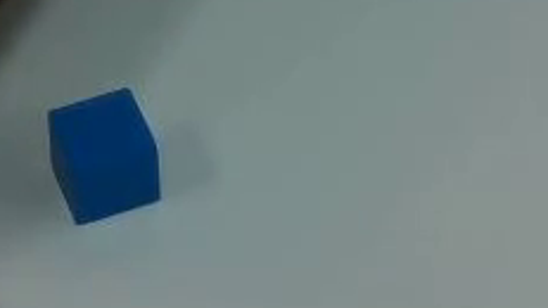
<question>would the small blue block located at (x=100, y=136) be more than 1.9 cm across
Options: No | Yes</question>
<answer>Yes</answer>
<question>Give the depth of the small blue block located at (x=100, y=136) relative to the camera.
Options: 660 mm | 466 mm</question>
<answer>466 mm</answer>
